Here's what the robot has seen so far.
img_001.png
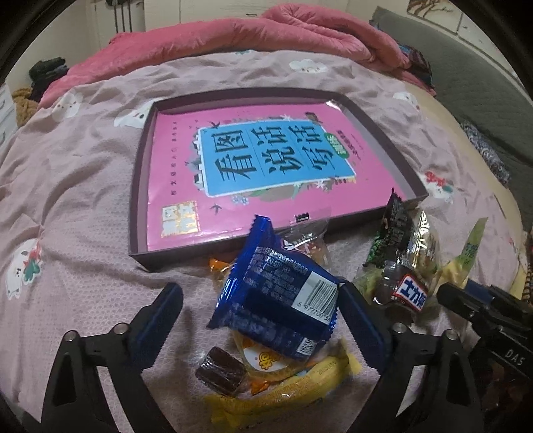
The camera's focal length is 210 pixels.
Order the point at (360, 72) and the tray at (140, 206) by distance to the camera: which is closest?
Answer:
the tray at (140, 206)
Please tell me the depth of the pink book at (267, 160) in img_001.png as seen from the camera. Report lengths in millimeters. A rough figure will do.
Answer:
210mm
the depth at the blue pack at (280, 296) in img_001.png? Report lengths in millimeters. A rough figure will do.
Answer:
98mm
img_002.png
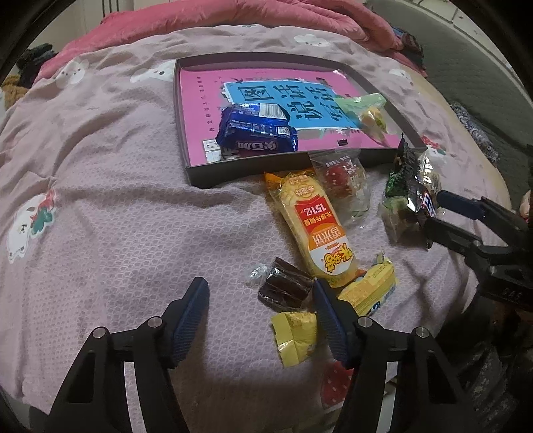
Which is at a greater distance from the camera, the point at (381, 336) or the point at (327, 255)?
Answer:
the point at (327, 255)
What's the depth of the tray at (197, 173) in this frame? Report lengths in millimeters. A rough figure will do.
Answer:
129mm
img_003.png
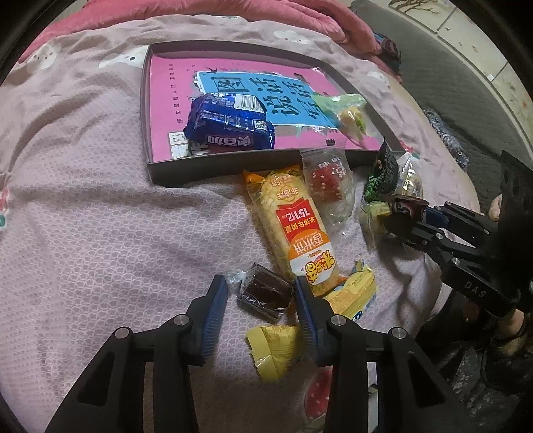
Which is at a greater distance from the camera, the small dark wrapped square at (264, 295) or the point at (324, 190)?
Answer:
the point at (324, 190)
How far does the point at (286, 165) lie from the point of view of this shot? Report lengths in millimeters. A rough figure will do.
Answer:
140mm
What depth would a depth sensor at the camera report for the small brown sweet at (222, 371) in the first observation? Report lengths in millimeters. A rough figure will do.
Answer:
101mm
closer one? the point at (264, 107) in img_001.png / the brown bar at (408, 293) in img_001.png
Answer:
the brown bar at (408, 293) in img_001.png
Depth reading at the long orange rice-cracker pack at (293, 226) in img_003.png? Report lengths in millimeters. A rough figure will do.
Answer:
122mm
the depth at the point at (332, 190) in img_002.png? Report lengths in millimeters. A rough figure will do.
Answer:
146mm
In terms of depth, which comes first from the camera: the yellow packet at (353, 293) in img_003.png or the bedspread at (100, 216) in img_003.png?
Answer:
the bedspread
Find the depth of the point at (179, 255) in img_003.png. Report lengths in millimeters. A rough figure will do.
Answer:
105mm
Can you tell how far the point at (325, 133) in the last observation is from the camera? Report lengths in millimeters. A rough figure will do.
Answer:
207mm
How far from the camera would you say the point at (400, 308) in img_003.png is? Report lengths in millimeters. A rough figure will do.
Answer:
148mm
